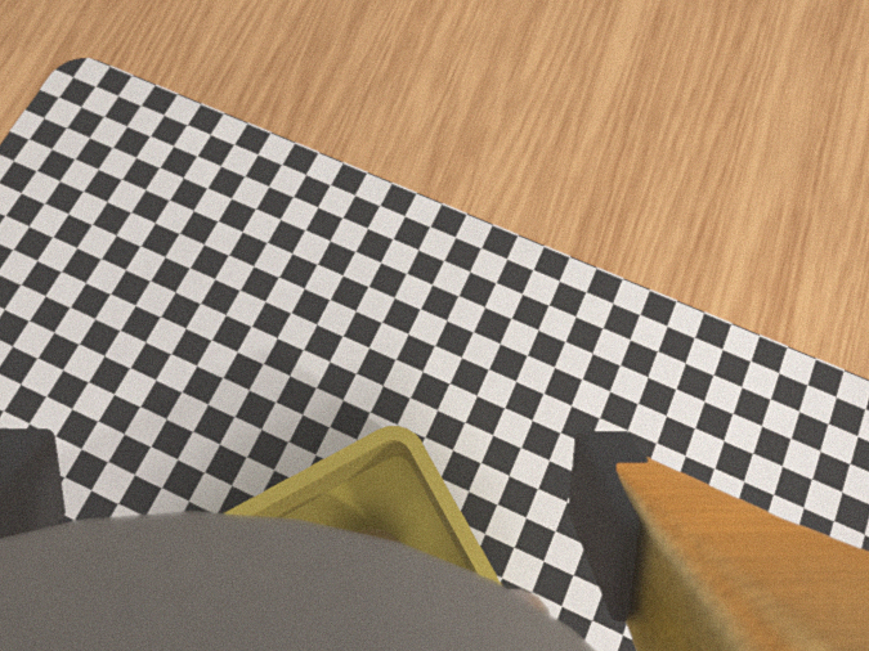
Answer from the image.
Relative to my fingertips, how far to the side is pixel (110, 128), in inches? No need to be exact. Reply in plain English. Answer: The off-center distance of pixel (110, 128) from the gripper centerline is 4 inches left.
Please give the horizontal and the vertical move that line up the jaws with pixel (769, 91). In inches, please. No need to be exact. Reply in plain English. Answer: Aligning the claw with pixel (769, 91) in the gripper frame takes 6 inches right and 2 inches up.
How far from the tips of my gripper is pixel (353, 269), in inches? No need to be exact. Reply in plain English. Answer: Distance from the fingertips to pixel (353, 269): 7 inches.
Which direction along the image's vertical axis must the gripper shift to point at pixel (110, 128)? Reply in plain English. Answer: In the wrist camera image, pointing straight at pixel (110, 128) requires the gripper to move up.
